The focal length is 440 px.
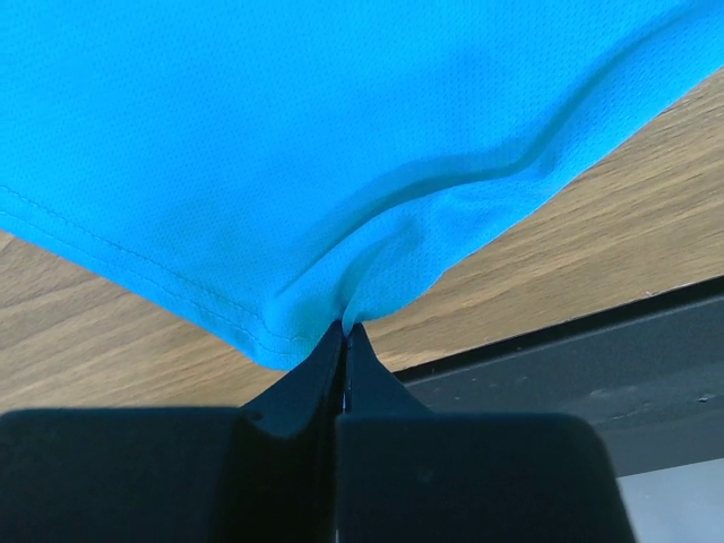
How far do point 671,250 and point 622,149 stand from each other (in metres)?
0.047

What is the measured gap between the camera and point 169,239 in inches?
5.85

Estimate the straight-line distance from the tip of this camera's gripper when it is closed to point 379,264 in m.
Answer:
0.026

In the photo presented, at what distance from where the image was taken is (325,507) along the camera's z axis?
6.6cm

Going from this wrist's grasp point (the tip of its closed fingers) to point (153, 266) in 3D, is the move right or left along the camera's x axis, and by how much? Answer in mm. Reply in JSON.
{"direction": "left", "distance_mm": 68}

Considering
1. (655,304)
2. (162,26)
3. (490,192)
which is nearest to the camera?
(162,26)

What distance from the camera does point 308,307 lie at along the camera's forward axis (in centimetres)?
16.0

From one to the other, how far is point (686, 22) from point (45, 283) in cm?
21.3

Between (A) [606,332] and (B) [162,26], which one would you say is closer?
(B) [162,26]

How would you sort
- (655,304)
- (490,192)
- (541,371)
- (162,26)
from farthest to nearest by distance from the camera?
(541,371)
(655,304)
(490,192)
(162,26)

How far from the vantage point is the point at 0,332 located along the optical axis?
17.9 cm

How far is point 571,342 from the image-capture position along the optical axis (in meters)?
0.181

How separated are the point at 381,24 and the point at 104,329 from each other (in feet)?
0.506

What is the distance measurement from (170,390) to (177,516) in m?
0.194

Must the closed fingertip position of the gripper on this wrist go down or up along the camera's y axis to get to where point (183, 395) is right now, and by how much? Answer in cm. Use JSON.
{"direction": "down", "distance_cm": 3.7}

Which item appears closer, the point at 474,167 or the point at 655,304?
the point at 474,167

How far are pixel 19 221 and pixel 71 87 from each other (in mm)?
52

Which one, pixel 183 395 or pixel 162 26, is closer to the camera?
pixel 162 26

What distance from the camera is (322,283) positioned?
0.503 ft

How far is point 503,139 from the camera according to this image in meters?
0.125

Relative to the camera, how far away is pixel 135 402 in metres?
0.209

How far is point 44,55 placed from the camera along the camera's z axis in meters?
0.113

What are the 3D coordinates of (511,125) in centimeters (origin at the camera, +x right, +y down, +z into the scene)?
(4.1, -4.2, 12.2)

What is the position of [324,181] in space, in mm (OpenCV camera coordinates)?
(-12, -29, 135)

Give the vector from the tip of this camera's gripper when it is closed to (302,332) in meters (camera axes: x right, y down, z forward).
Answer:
(-0.017, 0.002, 0.017)

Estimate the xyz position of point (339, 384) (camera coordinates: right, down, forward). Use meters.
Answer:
(-0.006, 0.024, 0.099)

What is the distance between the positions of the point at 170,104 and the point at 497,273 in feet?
0.383
